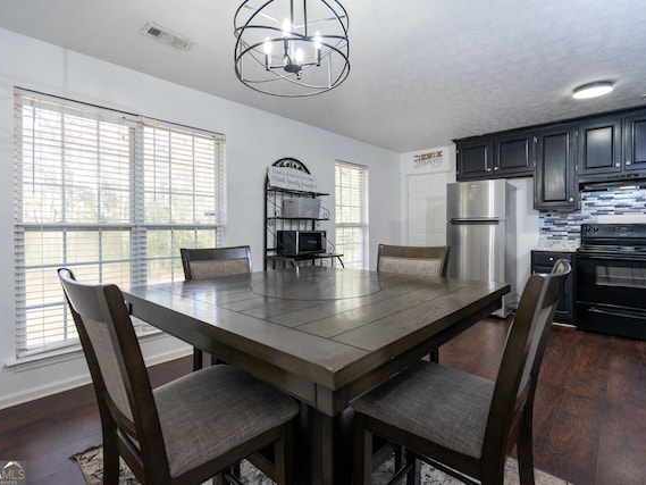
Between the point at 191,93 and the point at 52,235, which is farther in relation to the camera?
the point at 191,93

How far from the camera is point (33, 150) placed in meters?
2.25

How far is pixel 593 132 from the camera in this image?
3800mm

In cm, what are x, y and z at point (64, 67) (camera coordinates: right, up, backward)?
(-183, 124, -234)

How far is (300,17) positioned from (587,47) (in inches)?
78.8

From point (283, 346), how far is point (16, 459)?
5.92 feet

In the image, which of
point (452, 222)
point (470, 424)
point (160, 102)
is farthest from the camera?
point (452, 222)

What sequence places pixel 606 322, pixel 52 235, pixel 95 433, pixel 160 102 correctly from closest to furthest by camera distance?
pixel 95 433 → pixel 52 235 → pixel 160 102 → pixel 606 322

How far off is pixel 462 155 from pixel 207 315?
4.50m

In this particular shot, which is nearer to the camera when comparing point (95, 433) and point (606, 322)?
point (95, 433)

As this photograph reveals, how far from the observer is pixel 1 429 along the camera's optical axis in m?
1.86

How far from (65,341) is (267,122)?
8.83ft

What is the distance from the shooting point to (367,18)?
204 cm

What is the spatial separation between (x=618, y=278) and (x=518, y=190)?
60.7 inches

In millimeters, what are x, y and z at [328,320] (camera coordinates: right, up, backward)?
(17, -251, -1075)

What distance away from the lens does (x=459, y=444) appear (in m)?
0.96

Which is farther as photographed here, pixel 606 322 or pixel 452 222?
pixel 452 222

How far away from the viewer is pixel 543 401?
87.2 inches

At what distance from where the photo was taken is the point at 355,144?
480 centimetres

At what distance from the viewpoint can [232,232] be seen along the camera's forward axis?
3.34m

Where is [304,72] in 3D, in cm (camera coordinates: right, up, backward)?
(-15, 136, -268)

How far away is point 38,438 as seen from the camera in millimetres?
1776

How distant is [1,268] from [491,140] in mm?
5106
